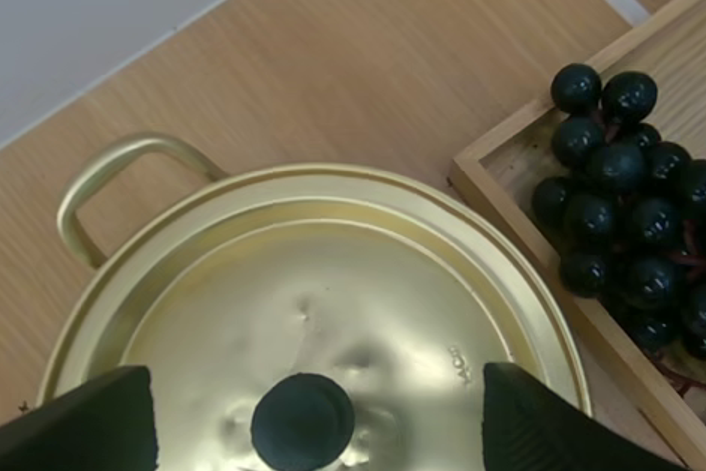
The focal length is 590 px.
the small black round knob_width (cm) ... 3.0
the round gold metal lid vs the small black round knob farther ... round gold metal lid
